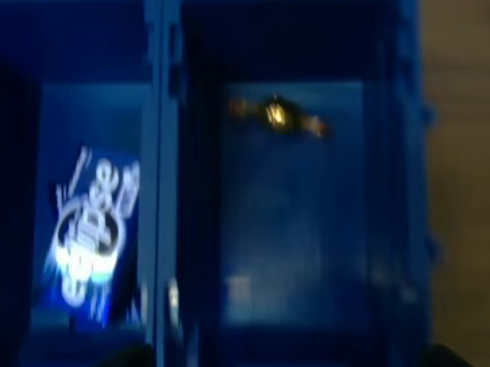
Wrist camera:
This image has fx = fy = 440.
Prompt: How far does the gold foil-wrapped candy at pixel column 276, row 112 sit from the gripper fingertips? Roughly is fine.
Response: approx. 171 millimeters

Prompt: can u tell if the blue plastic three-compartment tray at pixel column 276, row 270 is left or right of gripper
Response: left

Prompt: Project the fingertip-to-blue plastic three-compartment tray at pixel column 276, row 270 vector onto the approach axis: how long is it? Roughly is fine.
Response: approx. 123 millimeters

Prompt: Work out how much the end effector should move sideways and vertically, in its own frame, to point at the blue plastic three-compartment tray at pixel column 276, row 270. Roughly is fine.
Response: 11 millimeters to the left; 70 millimeters down

